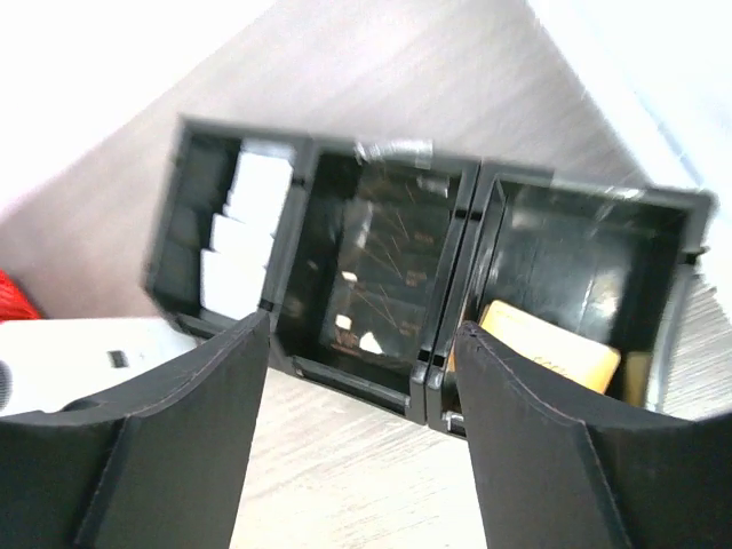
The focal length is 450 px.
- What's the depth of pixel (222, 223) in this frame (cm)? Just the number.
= 39.0
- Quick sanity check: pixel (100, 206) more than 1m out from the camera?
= No.
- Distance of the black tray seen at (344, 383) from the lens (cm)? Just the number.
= 32.7
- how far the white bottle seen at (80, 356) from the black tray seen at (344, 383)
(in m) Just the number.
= 0.186
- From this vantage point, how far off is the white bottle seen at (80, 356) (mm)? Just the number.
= 311
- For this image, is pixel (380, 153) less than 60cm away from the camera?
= Yes.
